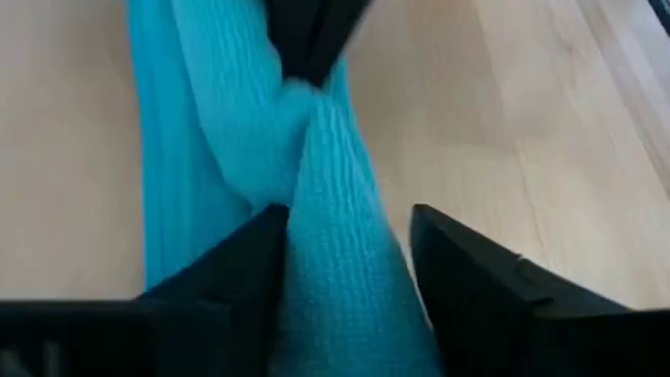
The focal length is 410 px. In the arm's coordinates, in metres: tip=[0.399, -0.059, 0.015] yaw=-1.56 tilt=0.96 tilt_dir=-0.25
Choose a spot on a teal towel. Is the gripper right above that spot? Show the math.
Teal towel: pixel (319, 178)
Where the gripper would land: (347, 226)
Error right in the picture ≈ -0.013 m
Error up in the picture ≈ 0.005 m
Picture right, in the arm's axes = (cos(yaw), sin(yaw)) = (cos(-1.56), sin(-1.56)) = (0.011, -1.000)
Picture up, in the arm's axes = (-sin(yaw), cos(yaw)) = (1.000, 0.011)
Move = error right × picture right + error up × picture up = -0.013 × (0.011, -1.000) + 0.005 × (1.000, 0.011) = (0.005, 0.013) m
Target = tip + move = (0.399, -0.059) + (0.005, 0.013) = (0.404, -0.046) m
Length of the move = √(0.005² + 0.013²) = 0.014 m
Lined up (within 0.02 m)? 0.014 < 0.02, so yes
